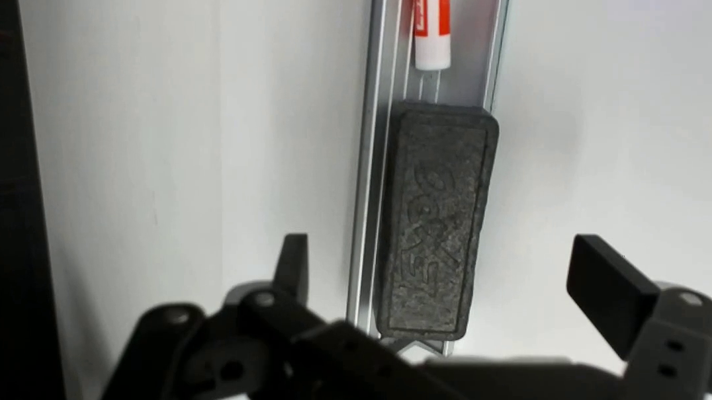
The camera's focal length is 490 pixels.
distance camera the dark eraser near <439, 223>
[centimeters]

Roughly 24.5 centimeters

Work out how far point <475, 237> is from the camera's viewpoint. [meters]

Roughly 0.247 meters

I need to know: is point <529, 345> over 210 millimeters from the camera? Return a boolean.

True

